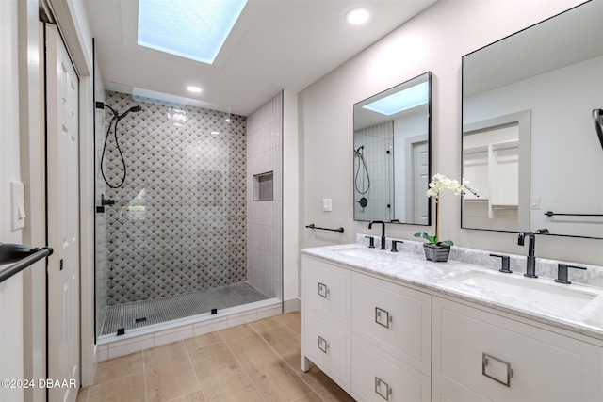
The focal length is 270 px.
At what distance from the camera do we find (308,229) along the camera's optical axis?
288 cm

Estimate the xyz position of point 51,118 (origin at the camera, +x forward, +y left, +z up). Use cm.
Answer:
(120, 113, 37)

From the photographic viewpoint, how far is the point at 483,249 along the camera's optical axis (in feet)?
4.74

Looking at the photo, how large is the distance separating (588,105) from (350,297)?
138cm

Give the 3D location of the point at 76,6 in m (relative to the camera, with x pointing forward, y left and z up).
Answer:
(1.36, 1.15, 1.00)

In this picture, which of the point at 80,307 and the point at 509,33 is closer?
the point at 509,33

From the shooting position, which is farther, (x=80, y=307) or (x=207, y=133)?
(x=207, y=133)

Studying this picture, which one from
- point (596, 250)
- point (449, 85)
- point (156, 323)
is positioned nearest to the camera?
point (596, 250)

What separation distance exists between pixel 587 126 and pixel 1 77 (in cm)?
192

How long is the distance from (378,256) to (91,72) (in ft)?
7.71

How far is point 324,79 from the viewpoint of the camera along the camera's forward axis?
2.62m

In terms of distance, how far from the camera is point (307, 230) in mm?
2902

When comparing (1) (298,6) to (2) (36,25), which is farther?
(1) (298,6)

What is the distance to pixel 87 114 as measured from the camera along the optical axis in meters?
1.74

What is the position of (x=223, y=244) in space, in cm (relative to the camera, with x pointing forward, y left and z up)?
(326, 95, -53)

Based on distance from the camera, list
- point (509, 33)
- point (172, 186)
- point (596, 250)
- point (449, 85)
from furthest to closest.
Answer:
1. point (172, 186)
2. point (449, 85)
3. point (509, 33)
4. point (596, 250)

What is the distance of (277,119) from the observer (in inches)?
120

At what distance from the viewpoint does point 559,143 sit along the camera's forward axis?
1185mm

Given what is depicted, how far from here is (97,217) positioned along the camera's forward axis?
207cm

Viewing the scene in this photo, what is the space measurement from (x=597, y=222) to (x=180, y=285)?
339cm

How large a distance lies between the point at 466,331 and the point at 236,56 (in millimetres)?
2437

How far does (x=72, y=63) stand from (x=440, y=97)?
2220 mm

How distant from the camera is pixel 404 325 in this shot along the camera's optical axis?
1207 millimetres
